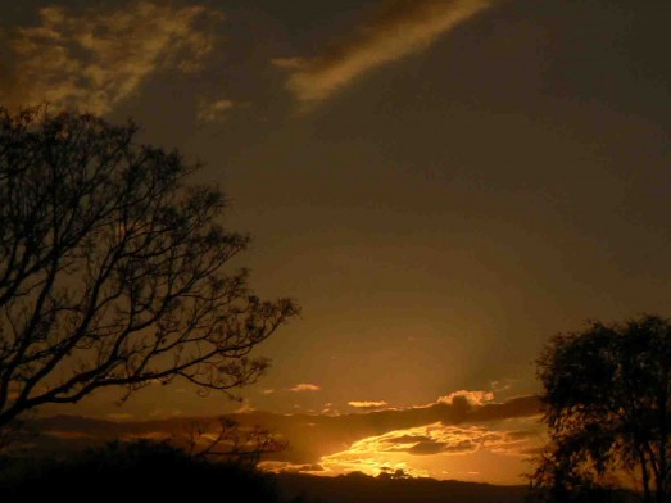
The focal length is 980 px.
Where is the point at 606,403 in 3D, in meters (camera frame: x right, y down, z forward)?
(14.71, 8.26, 53.38)

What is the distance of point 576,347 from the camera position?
178 feet

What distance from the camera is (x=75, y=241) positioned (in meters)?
27.6

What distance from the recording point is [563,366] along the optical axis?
54.0 meters

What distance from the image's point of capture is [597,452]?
52854 mm

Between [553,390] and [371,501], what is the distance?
2198cm

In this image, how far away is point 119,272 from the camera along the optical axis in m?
28.5

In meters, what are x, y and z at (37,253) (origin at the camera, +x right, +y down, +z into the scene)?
(-8.21, 0.05, 26.92)

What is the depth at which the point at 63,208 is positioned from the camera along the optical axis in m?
27.5

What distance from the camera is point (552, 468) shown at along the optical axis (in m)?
53.6

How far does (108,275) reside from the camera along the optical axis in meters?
28.4

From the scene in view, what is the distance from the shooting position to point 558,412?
53876 mm

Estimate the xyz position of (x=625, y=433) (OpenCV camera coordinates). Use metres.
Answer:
(15.65, 9.80, 53.04)
